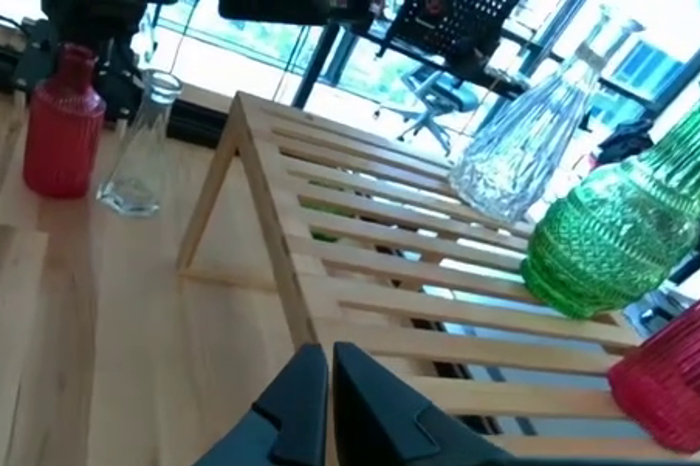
Taking image rows numbered from the bottom, is the row of the red vase at (x=65, y=101) minus the row of the green vase at (x=617, y=233) positive or negative? Answer: Positive.
If the red vase at (x=65, y=101) were turned to face the green vase at (x=617, y=233), would it be facing to the right or left in the photo? Answer: Right.
Using a depth slice that isolates whichever of the red vase at (x=65, y=101) and the green vase at (x=617, y=233) is nearer, would the slice exclude the green vase at (x=617, y=233)? Answer: No.
Rotating the picture 90 degrees counterclockwise, which would sit farther right, the green vase at (x=617, y=233) or the red vase at (x=65, y=101)? Answer: The green vase.
